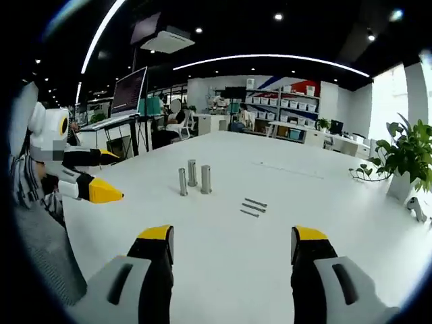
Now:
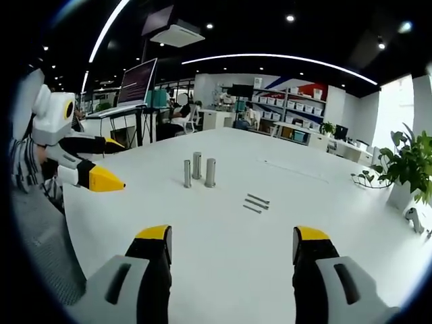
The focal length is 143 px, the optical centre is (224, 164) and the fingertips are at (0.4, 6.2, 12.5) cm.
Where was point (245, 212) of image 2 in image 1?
[242, 216]
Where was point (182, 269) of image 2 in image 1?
[183, 275]
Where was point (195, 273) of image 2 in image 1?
[195, 278]
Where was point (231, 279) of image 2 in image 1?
[229, 282]
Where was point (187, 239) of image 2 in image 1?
[186, 246]
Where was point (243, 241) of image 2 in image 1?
[241, 246]
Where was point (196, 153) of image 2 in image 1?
[191, 161]
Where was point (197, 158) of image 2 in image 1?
[191, 166]
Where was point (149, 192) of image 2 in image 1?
[147, 202]
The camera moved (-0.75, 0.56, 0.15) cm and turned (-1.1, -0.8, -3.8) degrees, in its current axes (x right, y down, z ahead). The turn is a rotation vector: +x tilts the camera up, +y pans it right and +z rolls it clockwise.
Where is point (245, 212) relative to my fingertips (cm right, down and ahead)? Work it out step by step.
Same point in image 1: (242, 216)
Lens distortion: small
Without the rotation = (242, 216) rotated by (1.1, 0.8, 3.8) degrees = (241, 214)
Shift in x = 241 − 245 = -4 px, too small to triangulate
Depth ≈ 25.5 cm
Right of the camera ≈ 3.9 cm
Down from the camera ≈ 8.8 cm
From the fingertips = (right, down, depth) − fingertips = (3.9, 8.8, 25.5) − (0.4, 6.2, 12.5) = (3.5, 2.6, 13.0) cm
Between the fingers? no
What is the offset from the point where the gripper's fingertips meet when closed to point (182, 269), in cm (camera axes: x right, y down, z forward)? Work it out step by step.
Same point in image 1: (183, 275)
Lens distortion: too large to triangulate
Depth ≈ 13.5 cm
Right of the camera ≈ -5.2 cm
Down from the camera ≈ 12.8 cm
From the fingertips = (right, down, depth) − fingertips = (-5.2, 12.8, 13.5) − (0.4, 6.2, 12.5) = (-5.6, 6.6, 1.0) cm
Between the fingers? no
